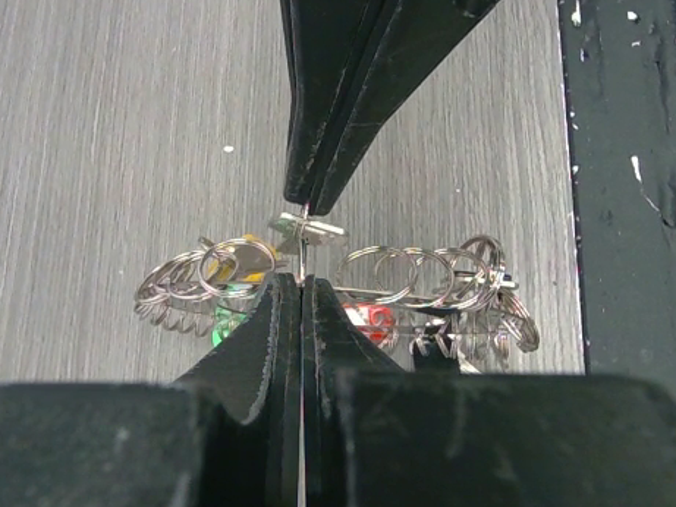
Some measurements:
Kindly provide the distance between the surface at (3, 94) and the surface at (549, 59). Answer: 0.348 m
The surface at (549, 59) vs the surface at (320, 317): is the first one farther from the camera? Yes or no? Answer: Yes
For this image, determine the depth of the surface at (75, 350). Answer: 0.326 m
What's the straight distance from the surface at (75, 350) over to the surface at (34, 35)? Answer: 0.220 m
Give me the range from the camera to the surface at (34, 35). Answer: 0.378 m
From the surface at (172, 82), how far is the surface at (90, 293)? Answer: 0.139 m
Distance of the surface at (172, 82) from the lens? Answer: 0.352 m
